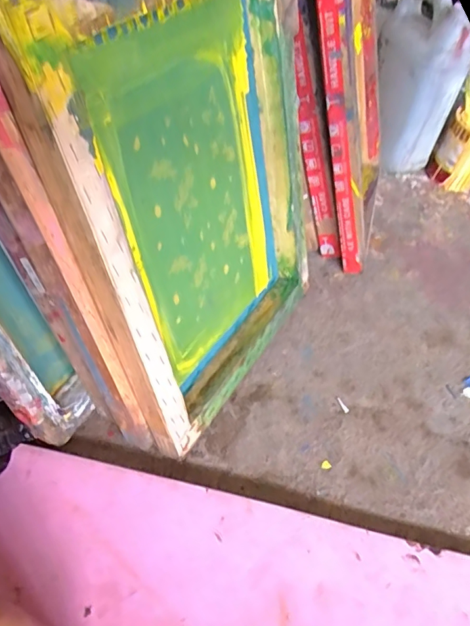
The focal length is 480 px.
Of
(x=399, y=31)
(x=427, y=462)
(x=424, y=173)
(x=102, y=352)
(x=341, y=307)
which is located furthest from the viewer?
(x=424, y=173)

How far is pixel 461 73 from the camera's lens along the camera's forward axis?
34.90 inches

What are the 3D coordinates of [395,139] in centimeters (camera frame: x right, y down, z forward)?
(31.6, -34.1, 96.8)

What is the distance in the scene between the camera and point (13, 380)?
18.87 inches

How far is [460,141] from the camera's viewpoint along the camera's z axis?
961 millimetres

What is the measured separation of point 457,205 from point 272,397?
0.62m

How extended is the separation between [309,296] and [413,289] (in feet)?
0.60

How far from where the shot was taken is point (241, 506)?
1.737 feet

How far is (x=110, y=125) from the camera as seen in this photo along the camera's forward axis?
41.2 centimetres

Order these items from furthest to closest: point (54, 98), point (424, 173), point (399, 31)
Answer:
point (424, 173) > point (399, 31) > point (54, 98)

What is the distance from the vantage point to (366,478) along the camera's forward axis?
59.1 cm

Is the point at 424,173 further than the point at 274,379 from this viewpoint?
Yes

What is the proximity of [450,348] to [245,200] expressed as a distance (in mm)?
399

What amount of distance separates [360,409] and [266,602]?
0.28 m

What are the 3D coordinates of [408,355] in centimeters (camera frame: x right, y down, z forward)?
(26.1, 6.5, 72.3)

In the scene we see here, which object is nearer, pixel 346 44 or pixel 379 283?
pixel 346 44

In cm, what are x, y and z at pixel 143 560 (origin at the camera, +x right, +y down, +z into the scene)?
(-9.5, 25.8, 48.0)

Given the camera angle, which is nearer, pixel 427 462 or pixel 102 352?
pixel 102 352

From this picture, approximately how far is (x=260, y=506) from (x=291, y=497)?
0.06m

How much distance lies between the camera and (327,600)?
0.48m

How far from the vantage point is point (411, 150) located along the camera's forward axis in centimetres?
97.1

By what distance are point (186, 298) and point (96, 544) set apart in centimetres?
28.5

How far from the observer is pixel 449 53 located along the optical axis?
2.818 feet
